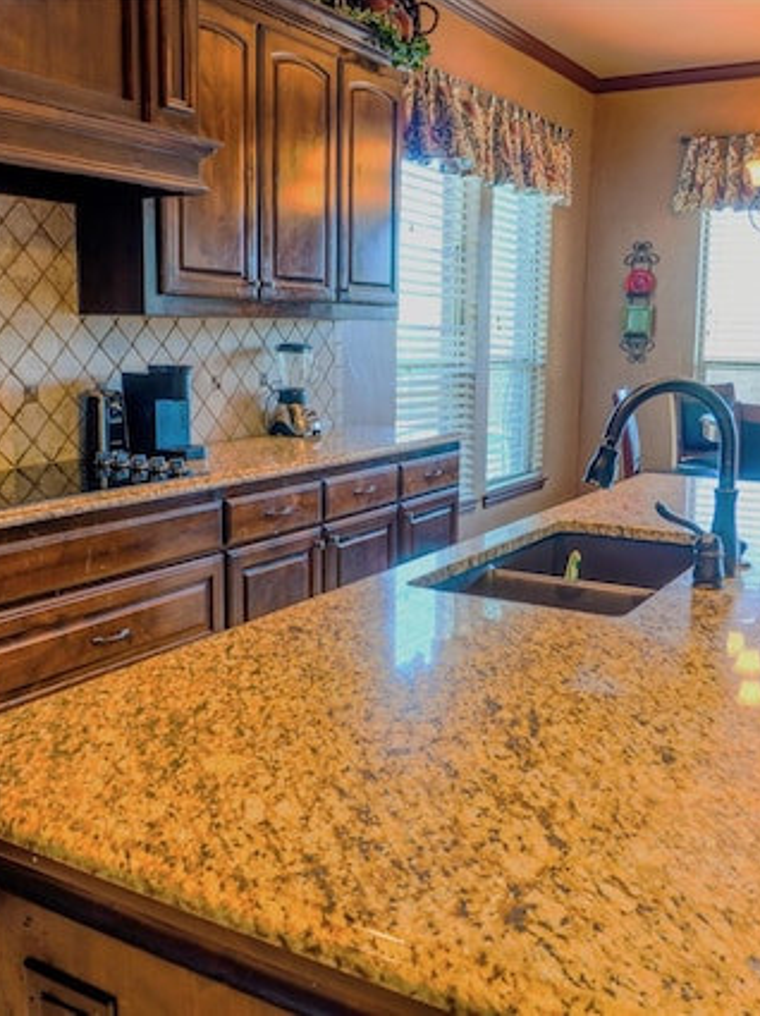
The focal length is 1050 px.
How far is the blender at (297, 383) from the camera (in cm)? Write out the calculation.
Opposite edges: (295, 342), (295, 436)
True size ~ 37.1 cm
Size in the image = 436 - 342 = 94 px
Depth = focal length * true size / size in the image = 1050 * 37.1 / 94 = 414.4 cm
